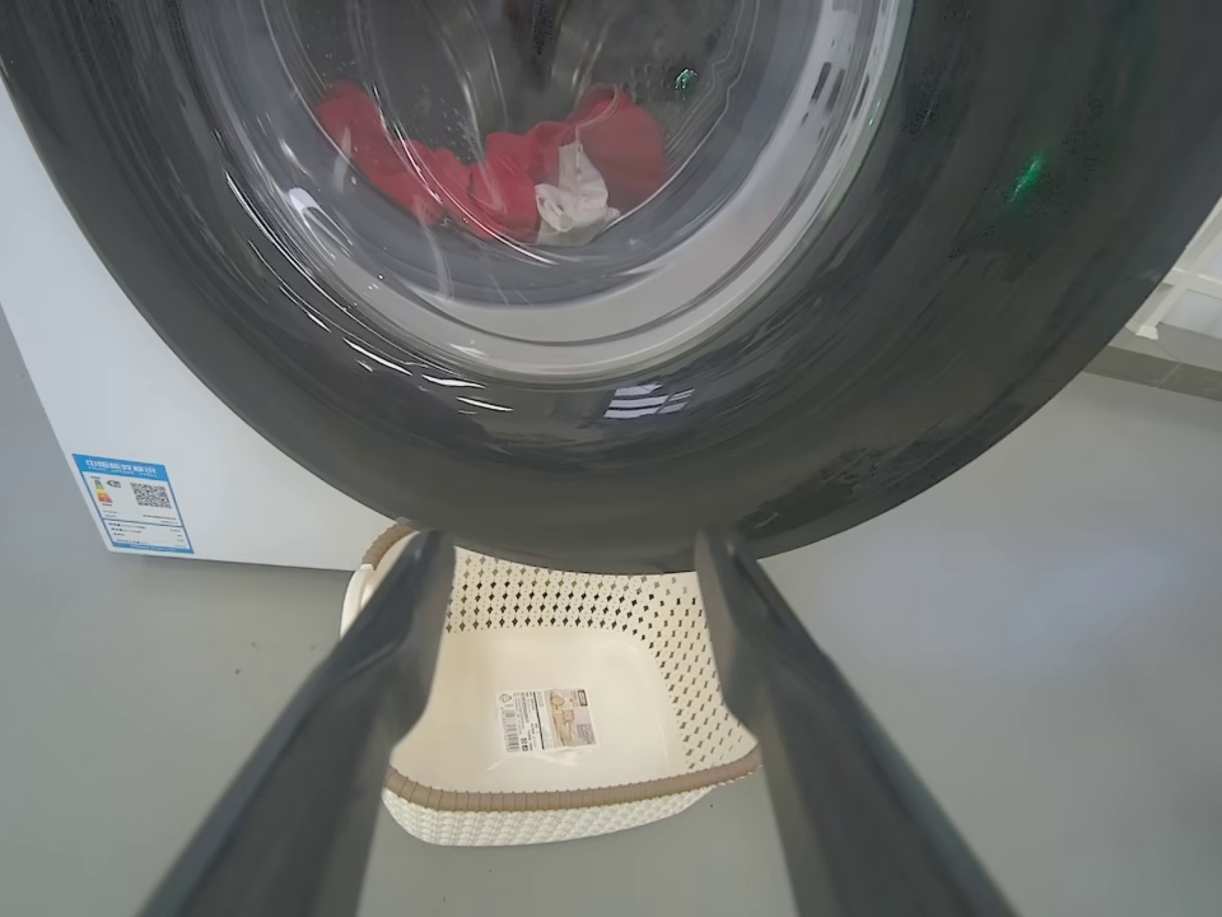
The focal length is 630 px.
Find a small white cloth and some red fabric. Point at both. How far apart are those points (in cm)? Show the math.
Small white cloth: at (577, 214), depth ~ 42.9 cm
Red fabric: at (480, 192), depth ~ 41.7 cm
Difference across the image ~ 6.5 cm
Depth difference = 42.9 - 41.7 = 1.2 cm
Distance = sqrt(difference across the image**2 + depth difference**2) = sqrt(6.5**2 + 1.2**2) = 6.6 cm
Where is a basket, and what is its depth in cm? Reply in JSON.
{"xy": [588, 641], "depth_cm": 55.0}
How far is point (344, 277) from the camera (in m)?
0.366
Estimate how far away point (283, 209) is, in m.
0.345
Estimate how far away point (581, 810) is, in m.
0.340
